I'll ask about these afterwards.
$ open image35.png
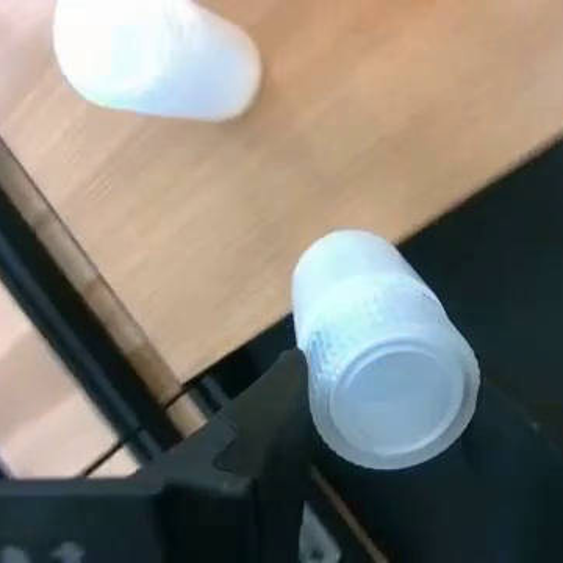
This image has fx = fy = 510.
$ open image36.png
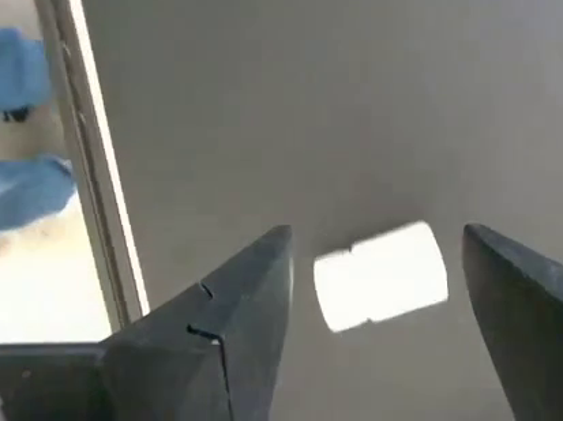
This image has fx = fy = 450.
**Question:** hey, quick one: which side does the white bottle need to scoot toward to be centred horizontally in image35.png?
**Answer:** Left.

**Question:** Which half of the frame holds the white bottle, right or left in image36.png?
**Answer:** Right.

